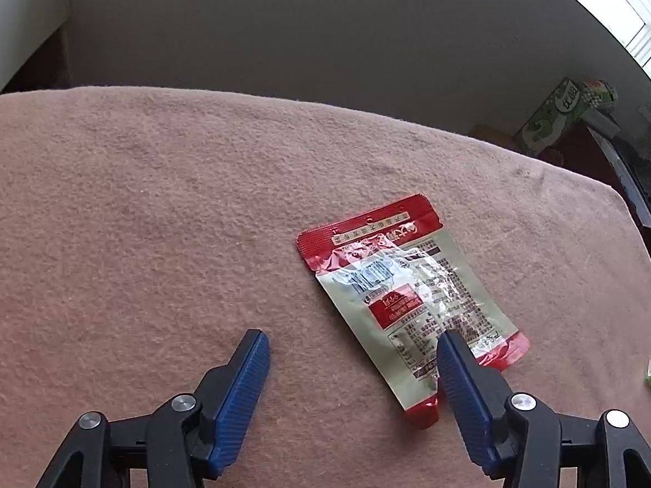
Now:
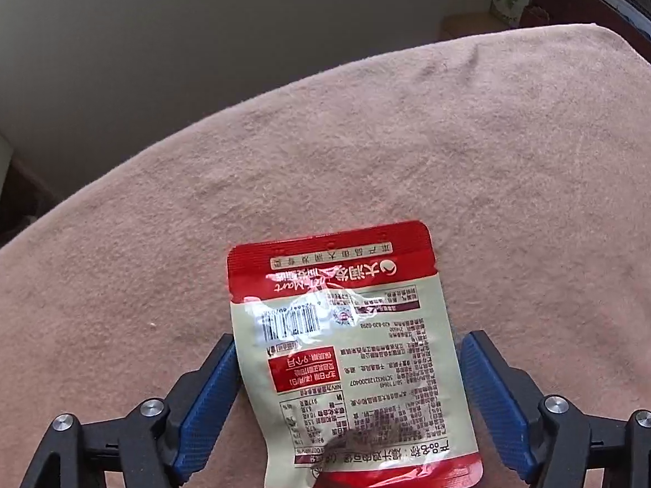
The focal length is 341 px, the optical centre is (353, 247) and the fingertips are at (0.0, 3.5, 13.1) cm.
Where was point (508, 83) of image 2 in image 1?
[558, 203]
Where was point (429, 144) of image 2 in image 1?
[517, 218]
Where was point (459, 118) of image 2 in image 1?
[532, 211]
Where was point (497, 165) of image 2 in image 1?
[547, 249]
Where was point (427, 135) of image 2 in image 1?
[516, 212]
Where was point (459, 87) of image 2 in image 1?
[532, 191]
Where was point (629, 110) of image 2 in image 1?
[617, 252]
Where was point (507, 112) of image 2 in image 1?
[556, 220]
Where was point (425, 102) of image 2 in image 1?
[516, 191]
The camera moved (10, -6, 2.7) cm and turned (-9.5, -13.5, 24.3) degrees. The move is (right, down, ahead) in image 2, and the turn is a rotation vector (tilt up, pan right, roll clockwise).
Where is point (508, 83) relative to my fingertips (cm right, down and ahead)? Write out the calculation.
In image 1: (558, 203)
Lens distortion: too large to triangulate
Estimated depth ~ 17.2 cm
Right of the camera ~ 9.3 cm
Down from the camera ~ -9.8 cm
Offset = (right, down, depth) - fingertips = (9.3, -9.8, 17.2) - (0.0, 3.5, 13.1) = (9.3, -13.3, 4.1) cm
Between the fingers? no
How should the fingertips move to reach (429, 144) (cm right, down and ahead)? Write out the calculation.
In image 1: (517, 218)
Lens distortion: too large to triangulate
Estimated depth ~ 15.3 cm
Right of the camera ~ 3.6 cm
Down from the camera ~ -4.9 cm
Offset = (right, down, depth) - fingertips = (3.6, -4.9, 15.3) - (0.0, 3.5, 13.1) = (3.6, -8.4, 2.2) cm
Between the fingers? no
